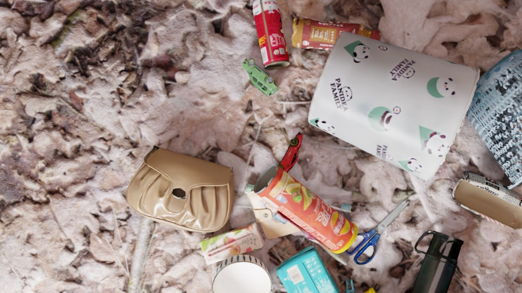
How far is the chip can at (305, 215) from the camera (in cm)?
97.5
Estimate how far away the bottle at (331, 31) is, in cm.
101.0
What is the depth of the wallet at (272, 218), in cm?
101.8
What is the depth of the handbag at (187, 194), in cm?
99.6
